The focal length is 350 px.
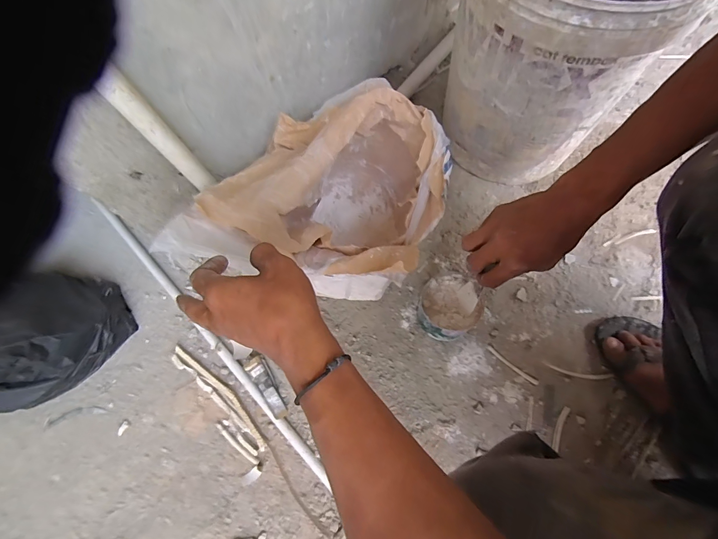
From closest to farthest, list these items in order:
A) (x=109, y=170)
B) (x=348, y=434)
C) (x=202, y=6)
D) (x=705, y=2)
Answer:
(x=348, y=434), (x=705, y=2), (x=202, y=6), (x=109, y=170)

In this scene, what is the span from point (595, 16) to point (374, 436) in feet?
1.536

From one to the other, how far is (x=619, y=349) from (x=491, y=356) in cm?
19.8

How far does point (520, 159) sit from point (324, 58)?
400mm

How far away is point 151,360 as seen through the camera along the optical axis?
678mm

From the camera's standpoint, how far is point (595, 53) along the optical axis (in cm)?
39.9

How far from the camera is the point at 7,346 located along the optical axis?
1.781 ft

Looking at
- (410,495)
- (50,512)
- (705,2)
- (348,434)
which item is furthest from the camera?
(50,512)

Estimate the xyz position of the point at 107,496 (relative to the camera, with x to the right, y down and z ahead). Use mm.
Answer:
(-425, 385, 608)

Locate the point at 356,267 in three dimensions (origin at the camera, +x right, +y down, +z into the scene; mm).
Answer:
(-2, -2, 492)

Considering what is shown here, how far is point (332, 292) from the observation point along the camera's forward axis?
1.994ft

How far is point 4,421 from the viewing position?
66.4 cm

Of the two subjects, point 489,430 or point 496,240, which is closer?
point 496,240

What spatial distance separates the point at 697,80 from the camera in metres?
0.305

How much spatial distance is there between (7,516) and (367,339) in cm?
67.9

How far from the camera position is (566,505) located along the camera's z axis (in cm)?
21.9

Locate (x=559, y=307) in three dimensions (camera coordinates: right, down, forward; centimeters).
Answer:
(35.9, 6.8, 61.1)

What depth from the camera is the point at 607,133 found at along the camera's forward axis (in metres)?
0.740

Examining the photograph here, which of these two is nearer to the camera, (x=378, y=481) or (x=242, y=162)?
(x=378, y=481)

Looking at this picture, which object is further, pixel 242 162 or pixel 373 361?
pixel 242 162

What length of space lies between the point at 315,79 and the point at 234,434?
0.662 m

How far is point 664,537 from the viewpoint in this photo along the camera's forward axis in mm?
222

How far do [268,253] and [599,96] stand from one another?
0.507m
